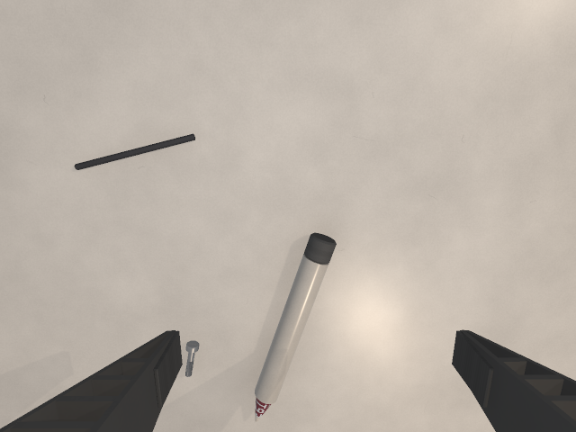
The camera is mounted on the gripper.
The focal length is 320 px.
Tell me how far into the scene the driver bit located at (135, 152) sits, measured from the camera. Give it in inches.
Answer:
6.5 in
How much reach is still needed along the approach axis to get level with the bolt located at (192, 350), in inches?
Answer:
2.5 in
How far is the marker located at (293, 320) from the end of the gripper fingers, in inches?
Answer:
2.5 in
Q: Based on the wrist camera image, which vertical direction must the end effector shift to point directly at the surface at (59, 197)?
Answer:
Up
